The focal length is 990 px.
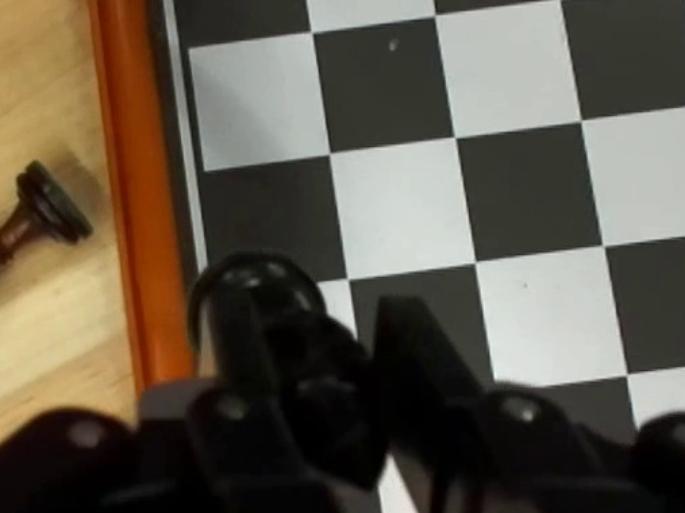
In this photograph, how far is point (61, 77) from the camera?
12.73 inches

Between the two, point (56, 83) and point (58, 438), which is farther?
point (56, 83)

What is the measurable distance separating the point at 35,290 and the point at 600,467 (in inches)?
9.18

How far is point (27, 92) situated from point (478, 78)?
0.482 ft

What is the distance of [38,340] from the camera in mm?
314

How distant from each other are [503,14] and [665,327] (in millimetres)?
109

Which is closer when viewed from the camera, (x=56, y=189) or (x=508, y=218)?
(x=56, y=189)

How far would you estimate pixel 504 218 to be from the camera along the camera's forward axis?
324 mm

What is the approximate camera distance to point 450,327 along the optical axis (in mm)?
317

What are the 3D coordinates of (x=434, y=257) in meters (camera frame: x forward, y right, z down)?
(0.319, 0.027, 0.000)

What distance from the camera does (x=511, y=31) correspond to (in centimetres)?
33.1

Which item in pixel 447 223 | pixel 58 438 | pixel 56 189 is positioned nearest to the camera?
pixel 58 438

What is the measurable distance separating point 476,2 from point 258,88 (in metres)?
0.074

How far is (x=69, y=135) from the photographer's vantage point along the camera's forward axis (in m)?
0.322

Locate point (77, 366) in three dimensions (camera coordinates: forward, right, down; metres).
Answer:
(0.316, -0.086, 0.036)

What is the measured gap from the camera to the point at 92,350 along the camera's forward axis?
31.7 cm

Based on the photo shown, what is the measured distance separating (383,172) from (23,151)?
118 millimetres

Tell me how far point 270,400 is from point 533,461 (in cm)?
3.3

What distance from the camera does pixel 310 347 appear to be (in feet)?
0.545

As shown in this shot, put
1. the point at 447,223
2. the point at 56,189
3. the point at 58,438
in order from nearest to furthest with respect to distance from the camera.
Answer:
the point at 58,438 < the point at 56,189 < the point at 447,223

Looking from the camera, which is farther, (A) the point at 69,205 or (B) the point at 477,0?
(B) the point at 477,0

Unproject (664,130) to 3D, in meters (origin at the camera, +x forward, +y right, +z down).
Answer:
(0.335, 0.097, -0.039)

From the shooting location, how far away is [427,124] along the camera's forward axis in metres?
0.323
